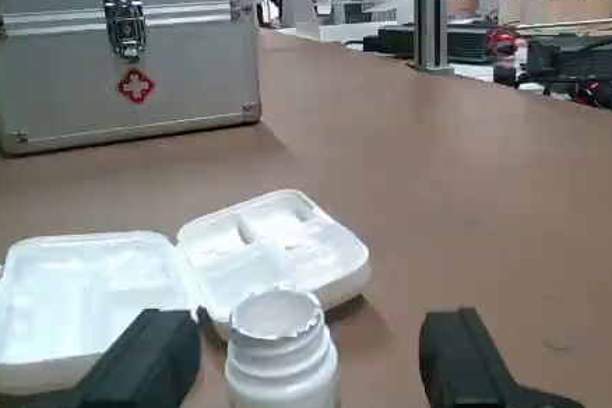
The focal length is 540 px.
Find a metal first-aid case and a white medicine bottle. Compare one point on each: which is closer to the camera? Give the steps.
Metal first-aid case: at (118, 64), depth ≈ 51.0 cm
White medicine bottle: at (282, 379), depth ≈ 14.4 cm
Comparison: 14.4 < 51.0
Answer: white medicine bottle
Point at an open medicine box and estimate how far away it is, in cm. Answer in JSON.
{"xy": [159, 280], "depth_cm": 25.5}
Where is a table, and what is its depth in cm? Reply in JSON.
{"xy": [563, 232], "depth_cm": 31.3}
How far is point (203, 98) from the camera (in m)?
0.55
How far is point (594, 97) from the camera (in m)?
0.62
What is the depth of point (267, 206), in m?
0.32
